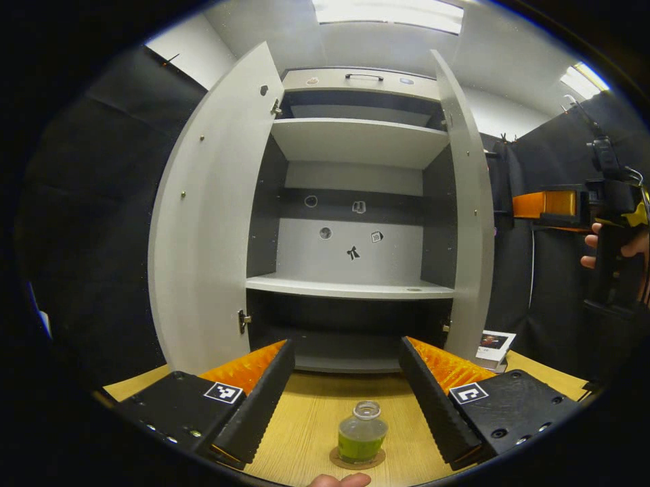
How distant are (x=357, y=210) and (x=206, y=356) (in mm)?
624

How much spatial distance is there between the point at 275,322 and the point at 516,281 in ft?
3.57

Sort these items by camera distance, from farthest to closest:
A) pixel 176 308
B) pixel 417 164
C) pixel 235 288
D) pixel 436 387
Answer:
pixel 417 164 > pixel 235 288 > pixel 176 308 > pixel 436 387

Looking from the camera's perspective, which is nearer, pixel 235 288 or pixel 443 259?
pixel 235 288

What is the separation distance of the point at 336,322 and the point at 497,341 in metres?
0.52

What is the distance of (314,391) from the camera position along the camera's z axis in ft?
1.53

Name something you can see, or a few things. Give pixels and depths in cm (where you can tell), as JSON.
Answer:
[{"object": "coaster", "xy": [358, 465]}, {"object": "booklet", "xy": [494, 348]}, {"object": "cabinet", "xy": [357, 202], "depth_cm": 70.7}]

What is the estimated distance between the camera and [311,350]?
508 millimetres

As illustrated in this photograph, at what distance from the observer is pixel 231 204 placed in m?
0.36

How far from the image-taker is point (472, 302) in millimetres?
334

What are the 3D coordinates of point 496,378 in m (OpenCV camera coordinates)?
(0.076, 0.072, 0.057)

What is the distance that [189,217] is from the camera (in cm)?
24.5

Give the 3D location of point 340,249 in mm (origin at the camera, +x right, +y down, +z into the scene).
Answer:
(51, 21, 705)

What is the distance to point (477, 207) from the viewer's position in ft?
1.12

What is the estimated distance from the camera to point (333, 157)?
68.4 centimetres

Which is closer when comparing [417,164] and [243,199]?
[243,199]

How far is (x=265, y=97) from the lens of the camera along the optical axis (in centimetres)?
39.2

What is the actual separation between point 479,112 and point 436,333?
1707 mm
